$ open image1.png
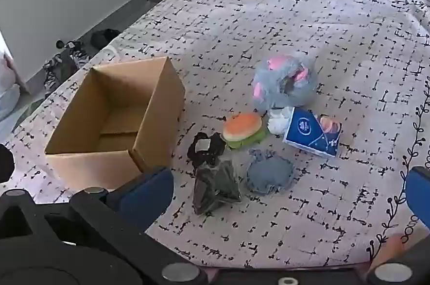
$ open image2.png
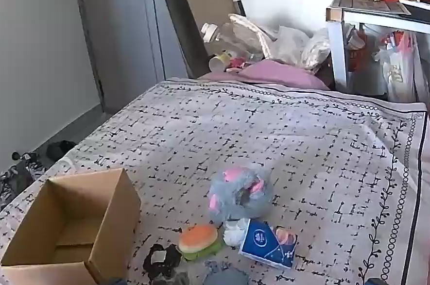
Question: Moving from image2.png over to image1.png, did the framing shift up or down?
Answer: Down.

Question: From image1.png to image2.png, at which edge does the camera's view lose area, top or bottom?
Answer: Bottom.

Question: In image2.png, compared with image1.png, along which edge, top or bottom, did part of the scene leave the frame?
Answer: Bottom.

